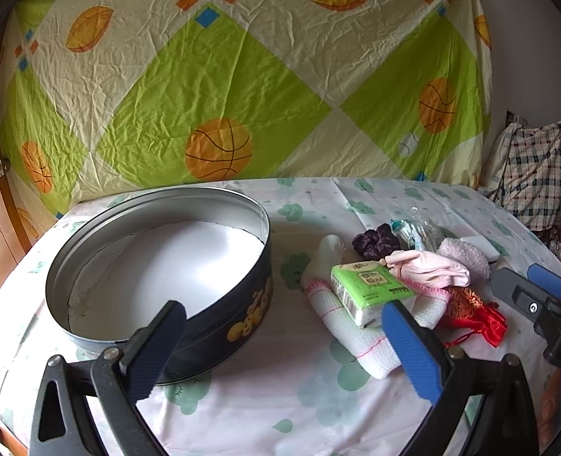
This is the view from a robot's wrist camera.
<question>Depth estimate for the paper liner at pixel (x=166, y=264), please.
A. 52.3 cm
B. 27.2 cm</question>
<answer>B</answer>
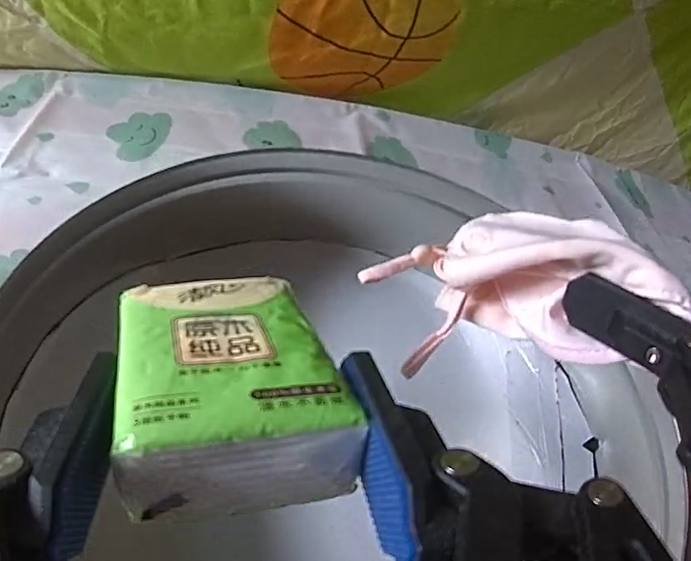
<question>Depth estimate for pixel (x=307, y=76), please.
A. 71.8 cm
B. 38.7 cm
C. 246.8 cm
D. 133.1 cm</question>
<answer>B</answer>
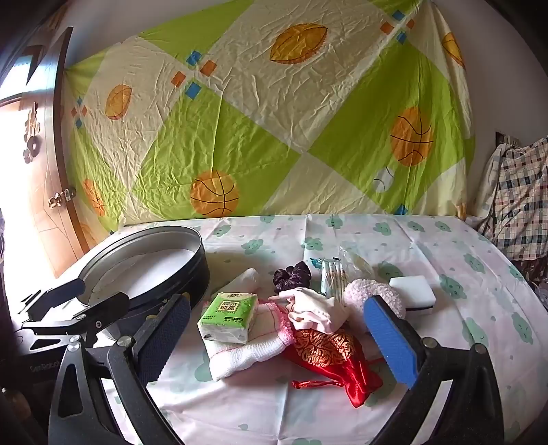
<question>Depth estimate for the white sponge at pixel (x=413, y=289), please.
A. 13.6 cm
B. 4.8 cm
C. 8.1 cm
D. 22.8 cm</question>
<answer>D</answer>
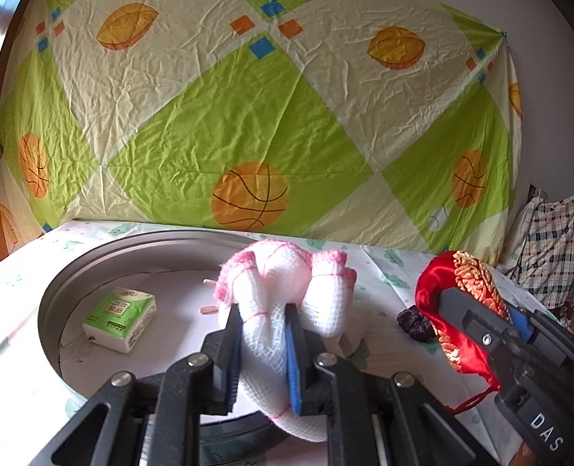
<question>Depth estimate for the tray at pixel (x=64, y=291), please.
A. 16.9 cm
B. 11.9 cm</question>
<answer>A</answer>
